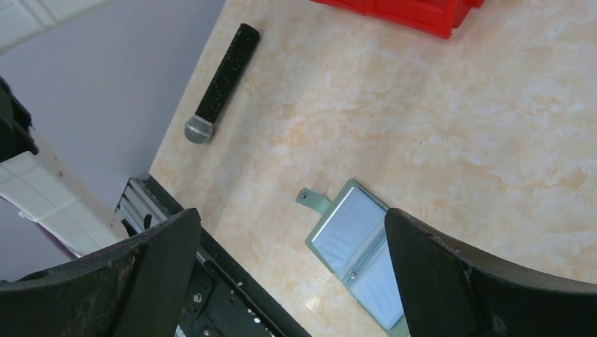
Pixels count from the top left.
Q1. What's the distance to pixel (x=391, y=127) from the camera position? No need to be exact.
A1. Somewhere near 38 cm.

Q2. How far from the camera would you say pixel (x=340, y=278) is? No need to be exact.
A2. About 37 cm.

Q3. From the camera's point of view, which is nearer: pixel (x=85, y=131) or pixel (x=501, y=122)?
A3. Pixel (x=501, y=122) is nearer.

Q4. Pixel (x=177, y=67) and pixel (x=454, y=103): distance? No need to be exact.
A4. 61 cm

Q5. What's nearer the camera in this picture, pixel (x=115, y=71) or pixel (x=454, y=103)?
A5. It looks like pixel (x=454, y=103) is nearer.

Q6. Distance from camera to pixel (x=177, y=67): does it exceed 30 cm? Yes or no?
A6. Yes.

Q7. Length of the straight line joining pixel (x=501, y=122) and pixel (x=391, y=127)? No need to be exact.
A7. The distance is about 11 cm.

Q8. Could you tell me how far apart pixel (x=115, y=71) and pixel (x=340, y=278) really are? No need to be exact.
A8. Somewhere around 60 cm.

